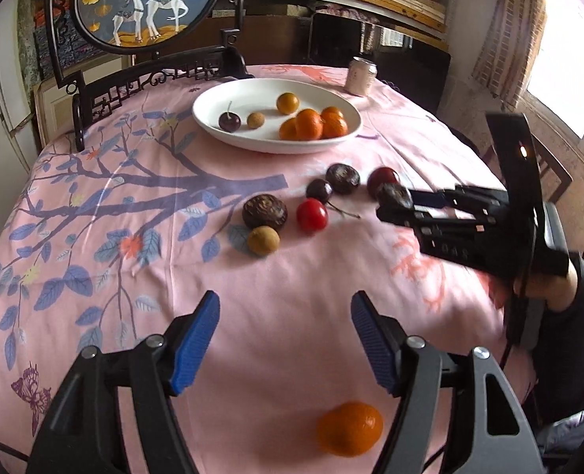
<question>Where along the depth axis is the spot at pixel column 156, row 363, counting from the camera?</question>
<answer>Approx. 64 millimeters.</answer>
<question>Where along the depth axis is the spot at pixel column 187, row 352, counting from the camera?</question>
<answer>Approx. 74 millimeters.</answer>
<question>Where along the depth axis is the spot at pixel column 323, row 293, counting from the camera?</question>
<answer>Approx. 191 millimeters.</answer>
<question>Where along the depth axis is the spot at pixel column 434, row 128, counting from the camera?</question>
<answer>Approx. 426 millimeters.</answer>
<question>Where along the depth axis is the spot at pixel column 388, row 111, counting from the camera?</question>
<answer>Approx. 424 millimeters.</answer>
